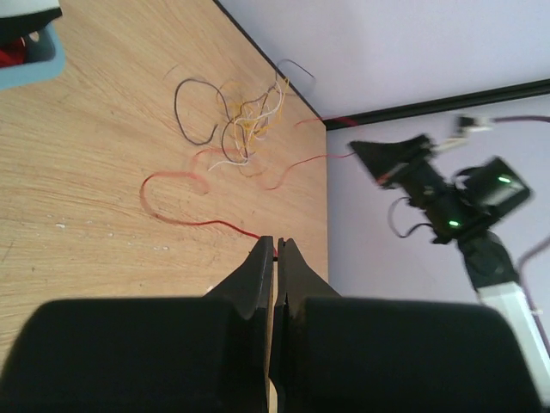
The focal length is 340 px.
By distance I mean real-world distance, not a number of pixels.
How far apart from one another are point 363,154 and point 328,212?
528mm

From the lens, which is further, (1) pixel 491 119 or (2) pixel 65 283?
(1) pixel 491 119

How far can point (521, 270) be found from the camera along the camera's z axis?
31.37 inches

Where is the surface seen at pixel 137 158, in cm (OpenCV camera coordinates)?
(-15.9, -5.6, 38.8)

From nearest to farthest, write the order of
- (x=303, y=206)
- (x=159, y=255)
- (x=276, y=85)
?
1. (x=159, y=255)
2. (x=276, y=85)
3. (x=303, y=206)

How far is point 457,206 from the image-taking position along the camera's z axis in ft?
1.538

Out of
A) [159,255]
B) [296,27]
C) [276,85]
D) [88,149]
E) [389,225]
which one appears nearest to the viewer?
[88,149]

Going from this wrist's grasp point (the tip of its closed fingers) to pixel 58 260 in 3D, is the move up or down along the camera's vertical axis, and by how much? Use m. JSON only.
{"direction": "down", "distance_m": 0.029}

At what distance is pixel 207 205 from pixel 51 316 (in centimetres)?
46.8

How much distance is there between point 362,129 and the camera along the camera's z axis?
104.0 centimetres

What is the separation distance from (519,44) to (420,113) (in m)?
0.282

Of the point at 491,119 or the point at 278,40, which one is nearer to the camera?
the point at 278,40

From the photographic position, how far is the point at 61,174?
0.307 meters

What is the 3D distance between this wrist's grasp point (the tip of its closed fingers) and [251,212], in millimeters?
456

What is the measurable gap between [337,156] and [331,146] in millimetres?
38

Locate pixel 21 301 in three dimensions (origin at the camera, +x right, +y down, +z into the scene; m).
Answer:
(-0.207, 0.077, 0.271)

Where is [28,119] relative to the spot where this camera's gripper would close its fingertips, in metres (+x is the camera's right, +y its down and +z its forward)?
(-0.205, -0.094, 0.136)

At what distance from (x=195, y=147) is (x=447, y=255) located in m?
0.726

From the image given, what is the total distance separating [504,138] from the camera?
2.801ft

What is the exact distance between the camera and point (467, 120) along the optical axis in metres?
0.464

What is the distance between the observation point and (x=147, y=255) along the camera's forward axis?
0.389 meters

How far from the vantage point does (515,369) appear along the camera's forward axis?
3.0 centimetres

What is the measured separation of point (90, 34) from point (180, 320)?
405 mm

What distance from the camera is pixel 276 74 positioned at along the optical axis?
73.6 cm

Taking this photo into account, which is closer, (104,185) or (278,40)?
(104,185)

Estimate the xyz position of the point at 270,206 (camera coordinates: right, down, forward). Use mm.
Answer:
(-10, -1, 669)

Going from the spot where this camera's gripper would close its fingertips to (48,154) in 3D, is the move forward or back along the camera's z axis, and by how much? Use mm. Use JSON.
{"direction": "forward", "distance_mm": 149}
